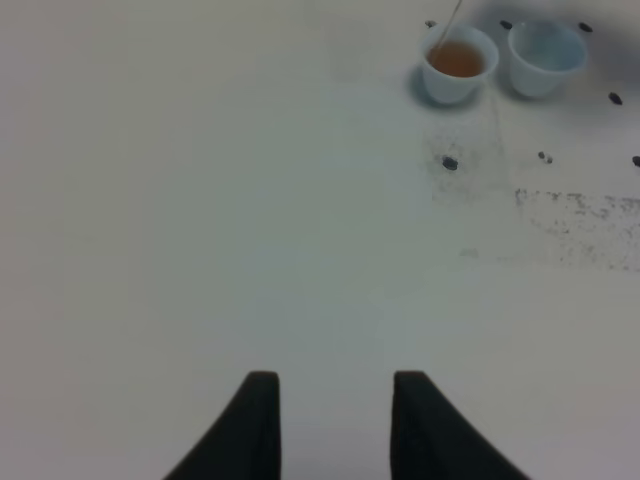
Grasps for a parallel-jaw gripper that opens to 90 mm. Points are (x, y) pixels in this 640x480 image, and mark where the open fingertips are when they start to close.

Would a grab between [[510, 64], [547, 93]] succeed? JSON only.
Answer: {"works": false, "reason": "too_narrow"}

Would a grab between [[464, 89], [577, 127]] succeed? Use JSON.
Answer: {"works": false, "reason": "slips"}

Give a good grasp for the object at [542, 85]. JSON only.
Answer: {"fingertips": [[485, 53], [584, 94]]}

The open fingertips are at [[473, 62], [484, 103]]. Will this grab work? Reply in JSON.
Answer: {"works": false, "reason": "finger_hits_object"}

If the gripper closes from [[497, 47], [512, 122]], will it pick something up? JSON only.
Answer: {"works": false, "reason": "slips"}

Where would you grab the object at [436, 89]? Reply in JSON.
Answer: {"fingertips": [[399, 64], [499, 95]]}

